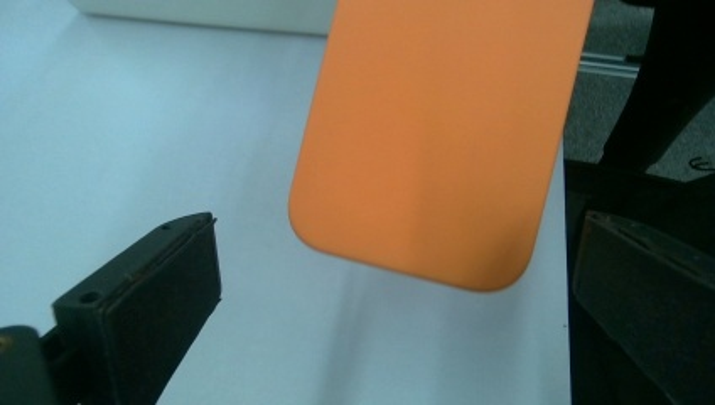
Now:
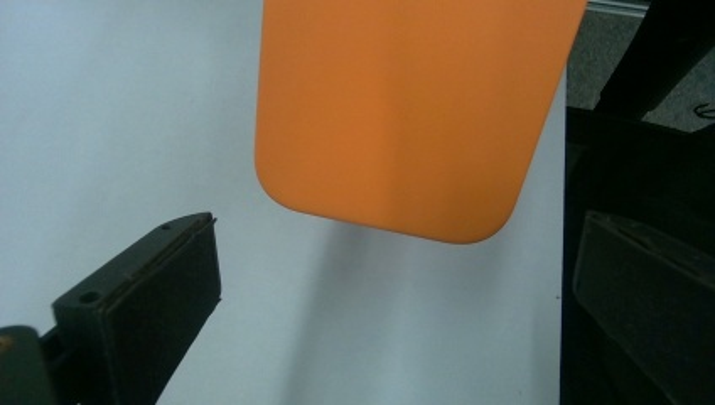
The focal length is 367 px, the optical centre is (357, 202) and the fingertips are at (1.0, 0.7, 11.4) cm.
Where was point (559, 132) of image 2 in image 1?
[558, 180]
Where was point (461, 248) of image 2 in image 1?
[479, 298]
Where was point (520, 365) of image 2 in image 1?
[532, 389]
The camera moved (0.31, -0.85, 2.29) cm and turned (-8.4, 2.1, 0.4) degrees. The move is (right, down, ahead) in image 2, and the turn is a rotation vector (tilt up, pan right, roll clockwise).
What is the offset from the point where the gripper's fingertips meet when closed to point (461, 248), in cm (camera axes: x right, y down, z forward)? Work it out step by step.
Same point in image 1: (479, 298)
Lens distortion: small
Corrected for the turn = (479, 298) rotated by (8.4, -2.1, -0.4) degrees = (462, 241)
Shift in y = 241 - 248 = -7 px, too small to triangulate
Depth ≈ 16.8 cm
Right of the camera = (x - centre x) · depth / focal length = (461 - 357) · 16.8 / 367 = 4.8 cm
Down from the camera = (y - centre y) · depth / focal length = (248 - 202) · 16.8 / 367 = 2.1 cm
From the fingertips = (right, down, depth) - fingertips = (4.8, 2.1, 16.8) - (1.0, 0.7, 11.4) = (3.8, 1.4, 5.4) cm
Would closing now pinch that exact spot? no
